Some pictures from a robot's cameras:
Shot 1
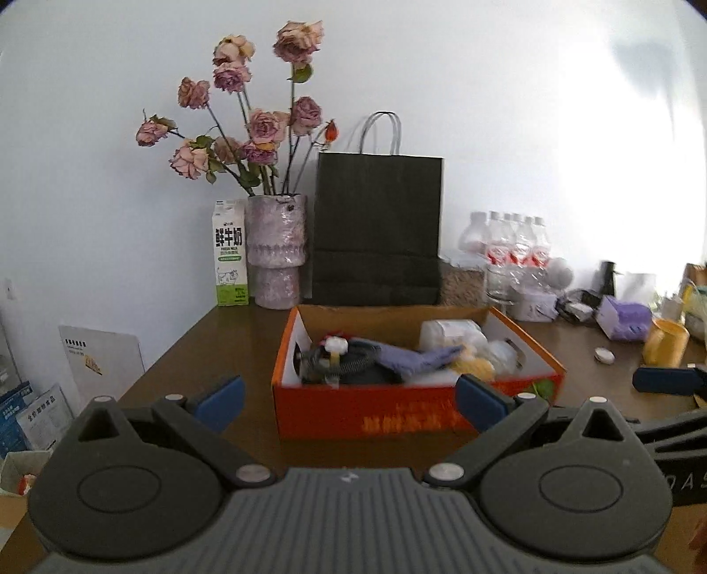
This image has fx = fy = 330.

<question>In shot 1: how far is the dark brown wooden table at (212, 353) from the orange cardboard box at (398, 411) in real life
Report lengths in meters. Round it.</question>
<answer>About 0.32 m, straight-line.</answer>
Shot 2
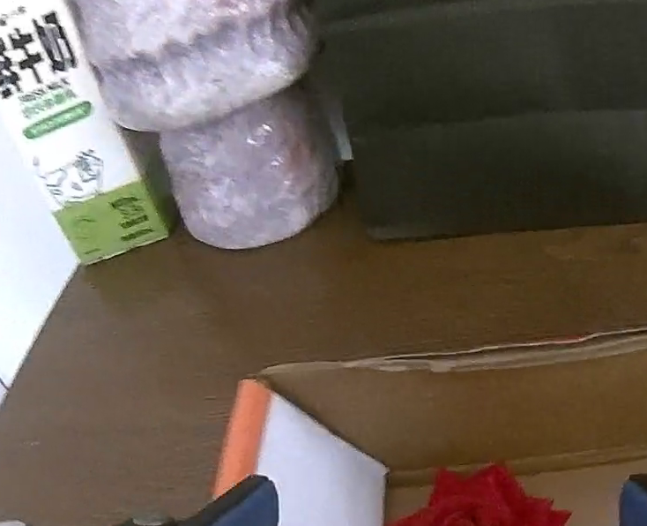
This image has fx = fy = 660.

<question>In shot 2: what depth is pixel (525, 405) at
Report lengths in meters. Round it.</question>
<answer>Its depth is about 0.21 m.</answer>
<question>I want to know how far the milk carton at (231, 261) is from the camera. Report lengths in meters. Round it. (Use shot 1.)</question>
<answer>Roughly 0.67 m from the viewpoint.</answer>
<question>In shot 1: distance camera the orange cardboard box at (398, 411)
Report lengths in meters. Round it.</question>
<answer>Roughly 0.31 m from the viewpoint.</answer>
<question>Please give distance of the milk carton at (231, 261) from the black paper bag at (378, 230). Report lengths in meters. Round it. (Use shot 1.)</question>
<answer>Roughly 0.32 m in a straight line.</answer>
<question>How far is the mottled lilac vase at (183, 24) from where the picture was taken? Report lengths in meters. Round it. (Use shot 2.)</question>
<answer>That's 0.30 m.</answer>
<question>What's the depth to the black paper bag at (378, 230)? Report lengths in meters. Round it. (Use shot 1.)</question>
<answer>0.64 m from the camera.</answer>
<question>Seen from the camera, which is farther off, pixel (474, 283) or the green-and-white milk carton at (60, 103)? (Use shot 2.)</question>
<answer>I think the green-and-white milk carton at (60, 103).</answer>
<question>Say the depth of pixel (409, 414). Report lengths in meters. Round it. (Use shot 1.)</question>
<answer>It's 0.31 m away.</answer>
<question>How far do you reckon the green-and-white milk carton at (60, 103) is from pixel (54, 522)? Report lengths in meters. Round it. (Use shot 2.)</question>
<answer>Around 0.24 m.</answer>
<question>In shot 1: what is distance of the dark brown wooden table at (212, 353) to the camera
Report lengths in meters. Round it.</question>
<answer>Its depth is about 0.49 m.</answer>
